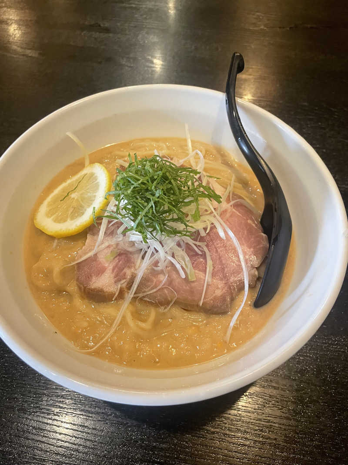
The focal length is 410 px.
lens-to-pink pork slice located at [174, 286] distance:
0.242 metres
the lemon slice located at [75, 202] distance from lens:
0.259 metres
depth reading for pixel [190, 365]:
0.224 metres
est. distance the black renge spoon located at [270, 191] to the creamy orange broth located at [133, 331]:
0.116 metres
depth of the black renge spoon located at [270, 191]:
0.250 metres
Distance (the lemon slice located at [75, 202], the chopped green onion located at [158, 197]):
0.062 metres
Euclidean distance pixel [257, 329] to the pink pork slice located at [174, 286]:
0.053 metres
